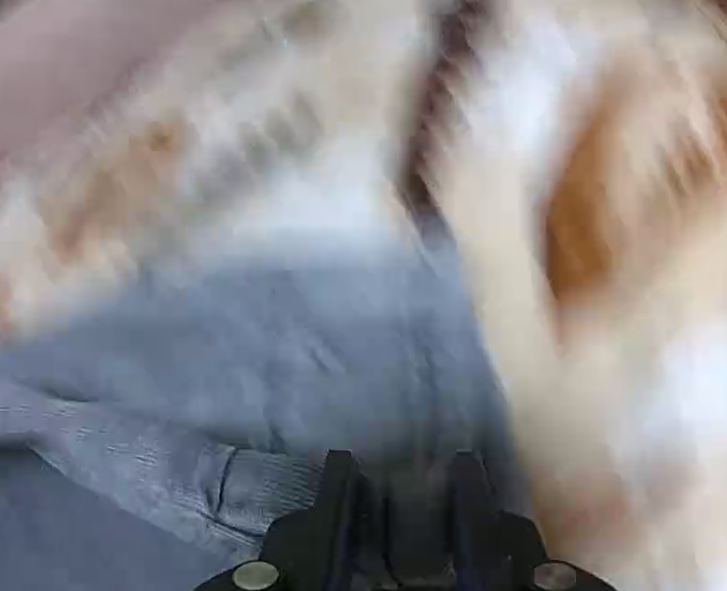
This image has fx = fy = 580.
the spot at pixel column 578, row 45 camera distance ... 11.5 inches
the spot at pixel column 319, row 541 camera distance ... 3.2 inches
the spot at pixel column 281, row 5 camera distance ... 18.6 inches
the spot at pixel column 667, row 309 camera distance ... 7.8 inches
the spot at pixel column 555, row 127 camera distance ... 10.5 inches
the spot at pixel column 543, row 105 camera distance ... 11.0 inches
